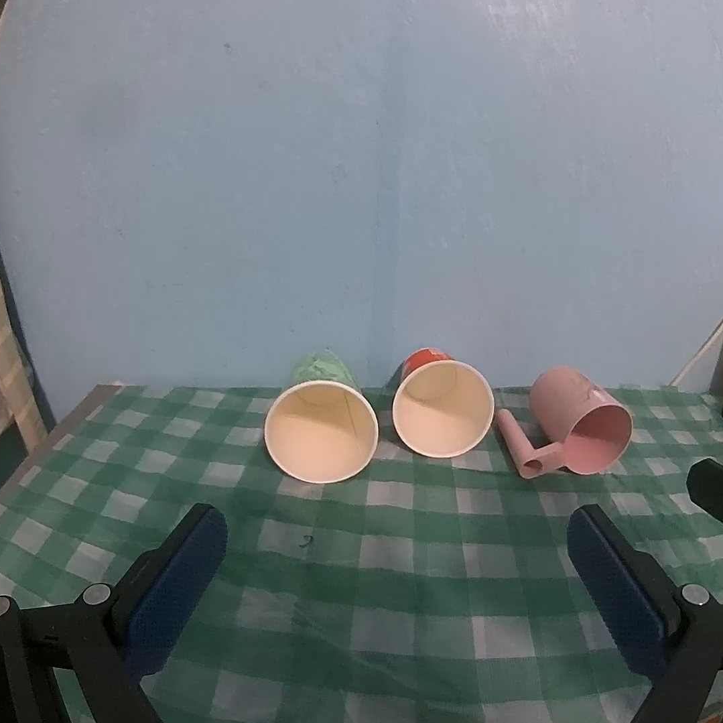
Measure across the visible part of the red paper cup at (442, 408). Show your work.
Real span ≈ 9.1 cm
Opposite edges: (429, 457), (456, 359)
Span in the image = √((456 - 429)² + (457 - 359)²) = 102 px
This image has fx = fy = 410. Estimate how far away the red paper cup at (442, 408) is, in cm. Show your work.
Distance = focal length × real span / span in the image = 410 × 9.1 / 102 = 36.6 cm
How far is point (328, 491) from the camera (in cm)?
31.0
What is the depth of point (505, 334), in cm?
45.6
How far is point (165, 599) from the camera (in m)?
0.068
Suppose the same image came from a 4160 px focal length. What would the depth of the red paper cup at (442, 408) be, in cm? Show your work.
Distance = focal length × real span / span in the image = 4160 × 9.1 / 102 = 371.1 cm
